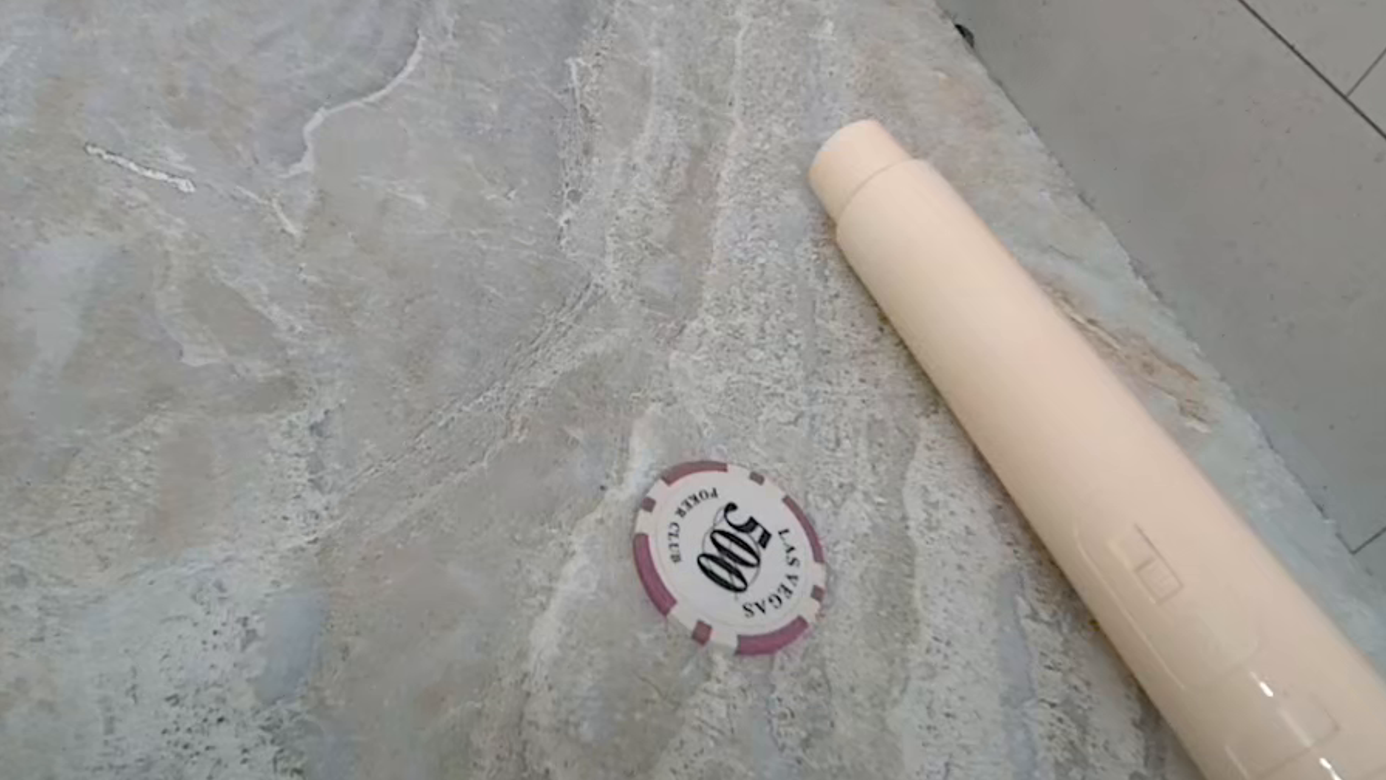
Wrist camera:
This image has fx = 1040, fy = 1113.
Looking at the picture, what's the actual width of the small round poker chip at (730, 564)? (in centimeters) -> Around 4.0 cm, I'd say.
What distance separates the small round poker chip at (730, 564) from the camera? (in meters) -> It's 0.208 m away.
